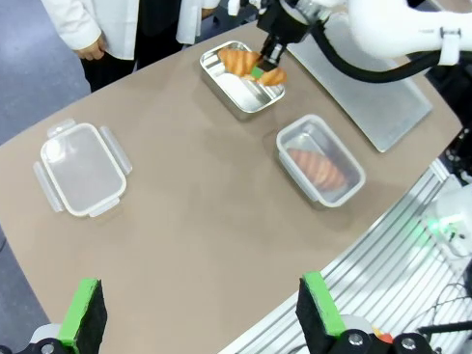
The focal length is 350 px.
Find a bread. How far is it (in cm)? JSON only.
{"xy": [319, 168], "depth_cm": 72.1}
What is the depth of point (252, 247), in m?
0.666
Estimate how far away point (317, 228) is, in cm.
69.5
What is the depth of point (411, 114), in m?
0.843
